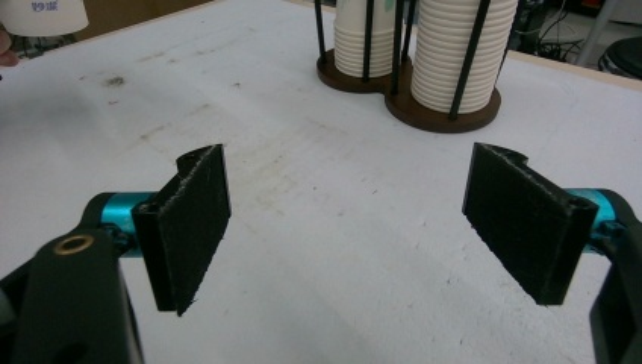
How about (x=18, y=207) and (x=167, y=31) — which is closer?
(x=18, y=207)

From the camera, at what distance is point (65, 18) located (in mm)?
240

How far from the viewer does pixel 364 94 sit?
0.342 m

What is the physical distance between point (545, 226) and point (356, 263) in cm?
13.2

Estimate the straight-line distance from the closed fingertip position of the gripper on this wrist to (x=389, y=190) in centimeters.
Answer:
13.5

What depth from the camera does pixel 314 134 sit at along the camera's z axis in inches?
11.63

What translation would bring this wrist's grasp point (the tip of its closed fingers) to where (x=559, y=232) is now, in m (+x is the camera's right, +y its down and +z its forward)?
(0.043, 0.005, -0.041)

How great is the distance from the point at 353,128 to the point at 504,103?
150 millimetres

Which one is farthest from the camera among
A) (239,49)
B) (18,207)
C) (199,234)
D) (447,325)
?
(239,49)

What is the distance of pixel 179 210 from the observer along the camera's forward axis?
77 mm

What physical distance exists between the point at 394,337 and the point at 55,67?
0.533m

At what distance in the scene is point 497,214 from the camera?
9.4 cm

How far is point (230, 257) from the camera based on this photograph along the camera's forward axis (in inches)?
8.14

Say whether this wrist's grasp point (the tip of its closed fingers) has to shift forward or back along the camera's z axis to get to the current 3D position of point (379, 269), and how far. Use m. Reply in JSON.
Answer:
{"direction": "forward", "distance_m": 0.082}

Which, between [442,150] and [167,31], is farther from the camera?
[167,31]

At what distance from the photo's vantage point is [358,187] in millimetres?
245

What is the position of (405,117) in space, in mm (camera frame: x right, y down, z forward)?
(76, -58, 296)

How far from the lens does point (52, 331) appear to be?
47mm

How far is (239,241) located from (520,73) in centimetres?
34.2

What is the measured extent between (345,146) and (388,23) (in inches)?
5.12

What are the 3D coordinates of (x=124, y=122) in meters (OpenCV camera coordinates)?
(-0.197, -0.060, 0.329)

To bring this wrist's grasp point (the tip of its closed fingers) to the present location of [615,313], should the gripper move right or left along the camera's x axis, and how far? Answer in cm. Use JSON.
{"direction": "right", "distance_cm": 4.9}

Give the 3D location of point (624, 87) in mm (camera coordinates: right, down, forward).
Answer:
(301, -93, 324)

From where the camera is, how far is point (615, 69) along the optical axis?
82.1cm

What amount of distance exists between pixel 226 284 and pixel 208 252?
111mm

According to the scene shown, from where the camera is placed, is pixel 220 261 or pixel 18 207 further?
pixel 18 207

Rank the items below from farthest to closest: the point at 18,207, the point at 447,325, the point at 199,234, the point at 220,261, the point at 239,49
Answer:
the point at 239,49, the point at 18,207, the point at 220,261, the point at 447,325, the point at 199,234
